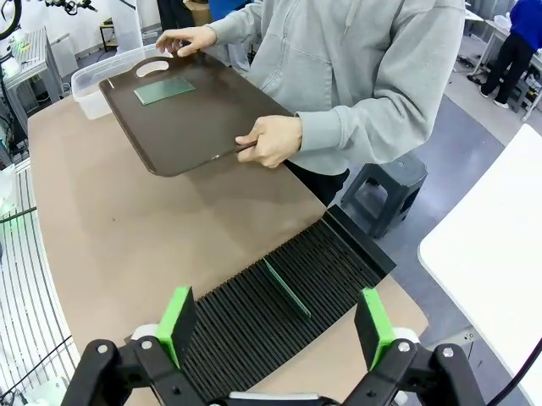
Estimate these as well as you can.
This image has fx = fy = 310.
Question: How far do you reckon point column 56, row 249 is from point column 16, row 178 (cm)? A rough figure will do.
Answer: ~54 centimeters

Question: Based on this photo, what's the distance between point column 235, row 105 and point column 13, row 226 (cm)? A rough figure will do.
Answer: ~79 centimeters

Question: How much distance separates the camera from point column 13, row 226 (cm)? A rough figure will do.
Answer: ~70 centimeters

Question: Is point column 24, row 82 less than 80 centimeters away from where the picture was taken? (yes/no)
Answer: No

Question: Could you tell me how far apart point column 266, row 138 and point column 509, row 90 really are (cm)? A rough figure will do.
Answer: ~375 centimeters

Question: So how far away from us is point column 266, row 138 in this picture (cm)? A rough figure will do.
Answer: ~47 centimeters

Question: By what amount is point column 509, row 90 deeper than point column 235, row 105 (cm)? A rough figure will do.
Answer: ~198 centimeters

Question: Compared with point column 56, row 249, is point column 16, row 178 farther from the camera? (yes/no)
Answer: Yes

